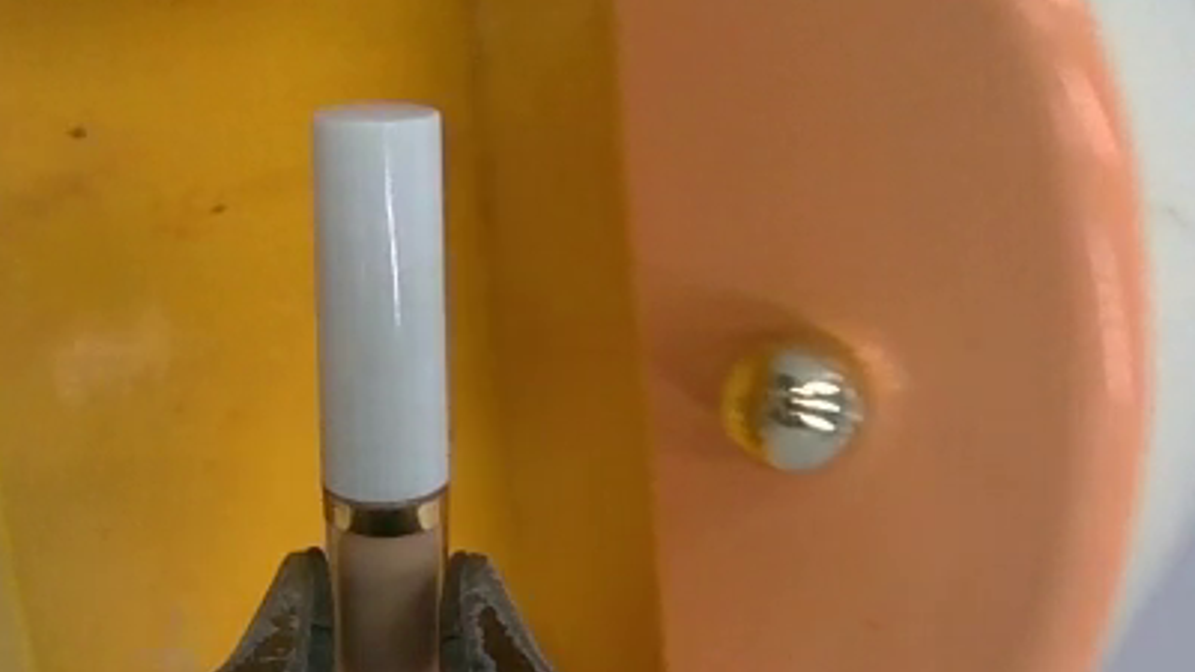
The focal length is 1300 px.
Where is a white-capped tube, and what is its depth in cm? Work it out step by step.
Position in the image: (374, 141)
Edges: (377, 105), (385, 502)
Apparent size = √((385 − 377)² + (502 − 105)²) = 397 px
Real size ≈ 3.9 cm
Depth = focal length × real size / apparent size = 1300 × 3.9 / 397 = 12.8 cm
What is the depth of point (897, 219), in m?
0.188
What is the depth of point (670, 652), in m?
0.248
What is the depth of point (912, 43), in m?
0.178
